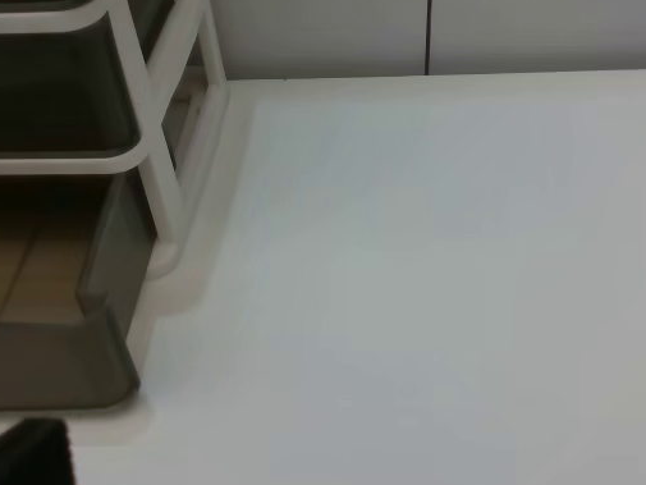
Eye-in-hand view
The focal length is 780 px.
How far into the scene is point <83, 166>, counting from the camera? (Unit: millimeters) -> ~446 mm
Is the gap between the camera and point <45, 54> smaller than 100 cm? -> yes
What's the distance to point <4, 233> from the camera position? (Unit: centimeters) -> ~52.1 cm
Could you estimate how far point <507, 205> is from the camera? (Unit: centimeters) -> ~55.0 cm
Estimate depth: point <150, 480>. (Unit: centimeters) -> ~40.8 cm
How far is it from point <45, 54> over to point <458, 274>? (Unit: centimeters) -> ~27.5 cm
